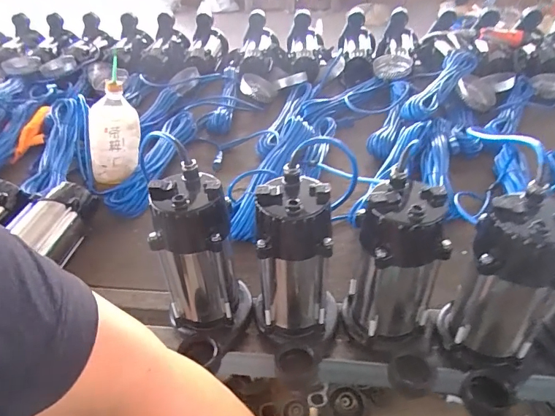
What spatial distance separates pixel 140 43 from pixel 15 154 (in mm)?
560

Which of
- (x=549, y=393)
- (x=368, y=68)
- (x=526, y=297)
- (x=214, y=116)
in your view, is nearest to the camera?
(x=526, y=297)

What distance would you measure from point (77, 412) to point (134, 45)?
1223mm

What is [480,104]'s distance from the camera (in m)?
0.99

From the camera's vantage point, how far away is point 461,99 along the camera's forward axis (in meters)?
1.00

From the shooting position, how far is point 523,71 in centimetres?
109.1

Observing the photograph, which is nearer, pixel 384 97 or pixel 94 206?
pixel 94 206

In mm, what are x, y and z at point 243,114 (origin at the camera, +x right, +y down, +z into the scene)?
(-92, -255, 1111)

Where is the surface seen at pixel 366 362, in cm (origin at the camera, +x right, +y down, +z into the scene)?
(12.1, 20.9, 55.1)

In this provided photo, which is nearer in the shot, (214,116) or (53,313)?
(53,313)

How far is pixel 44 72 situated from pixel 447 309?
1.24 m

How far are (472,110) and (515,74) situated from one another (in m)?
0.23

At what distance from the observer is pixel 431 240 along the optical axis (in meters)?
0.42

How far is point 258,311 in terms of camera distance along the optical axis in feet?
1.90

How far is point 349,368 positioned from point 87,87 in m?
1.02

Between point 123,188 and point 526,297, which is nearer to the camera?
point 526,297

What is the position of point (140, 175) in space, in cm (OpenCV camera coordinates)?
(-26.7, -6.3, 79.6)

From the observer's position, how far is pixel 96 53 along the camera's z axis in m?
1.31

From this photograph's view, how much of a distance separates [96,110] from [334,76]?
63.6 cm

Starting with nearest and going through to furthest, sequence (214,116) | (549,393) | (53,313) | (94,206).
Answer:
(53,313) → (549,393) → (94,206) → (214,116)

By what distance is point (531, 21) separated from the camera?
3.900ft

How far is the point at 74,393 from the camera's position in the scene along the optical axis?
22.4cm

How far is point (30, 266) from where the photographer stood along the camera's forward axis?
8.48 inches
